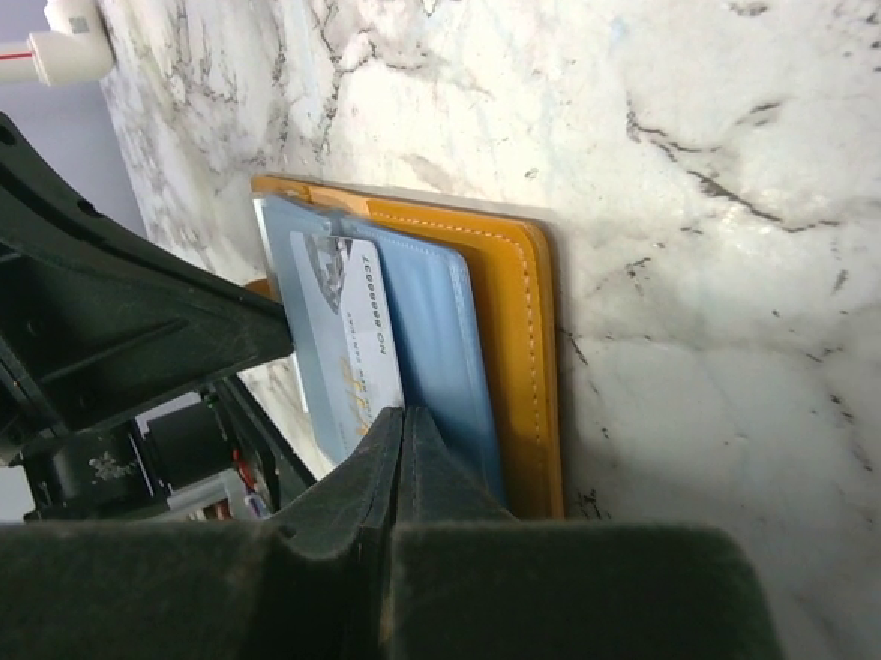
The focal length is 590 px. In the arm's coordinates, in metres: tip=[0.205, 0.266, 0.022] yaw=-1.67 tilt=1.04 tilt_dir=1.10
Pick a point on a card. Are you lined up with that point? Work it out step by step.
Card: at (353, 339)
Spot straight below the gripper: (445, 405)
Error right in the picture ~ -0.025 m
Error up in the picture ~ 0.011 m
Picture right, in the arm's axes = (cos(yaw), sin(yaw)) = (cos(-1.67), sin(-1.67)) = (-0.099, -0.995)
Picture up, in the arm's axes = (-sin(yaw), cos(yaw)) = (0.995, -0.099)
Move = error right * picture right + error up * picture up = -0.025 * (-0.099, -0.995) + 0.011 * (0.995, -0.099) = (0.013, 0.024) m
Goal = tip + move = (0.205, 0.266) + (0.013, 0.024) = (0.218, 0.290) m
Length of the move = sqrt(0.013**2 + 0.024**2) = 0.027 m
Lined up (within 0.02 m)? 0.027 >= 0.02, so no
